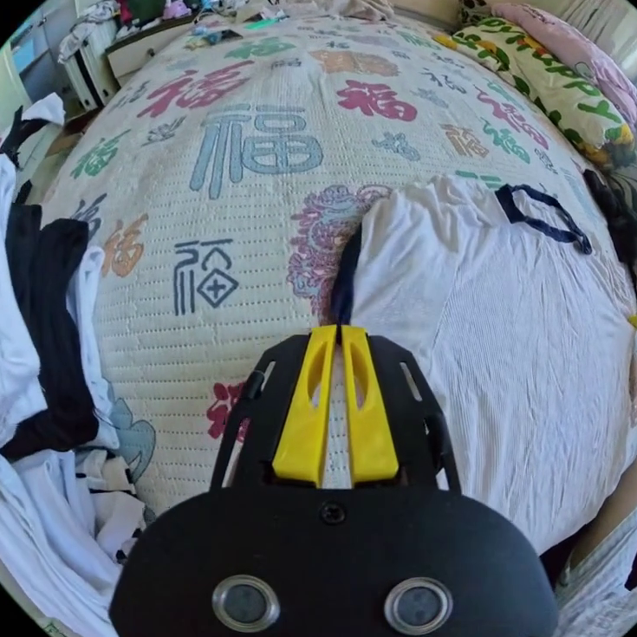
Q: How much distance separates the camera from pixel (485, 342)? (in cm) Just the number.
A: 23.4
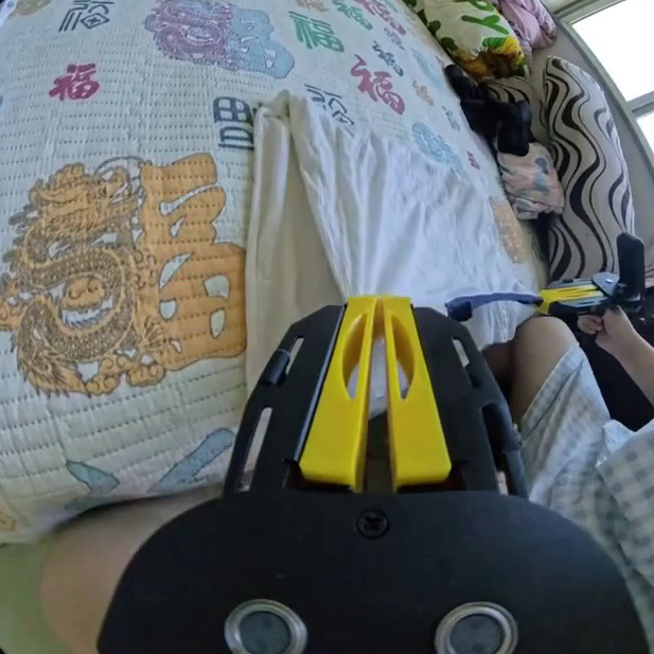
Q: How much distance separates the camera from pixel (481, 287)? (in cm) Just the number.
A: 49.8
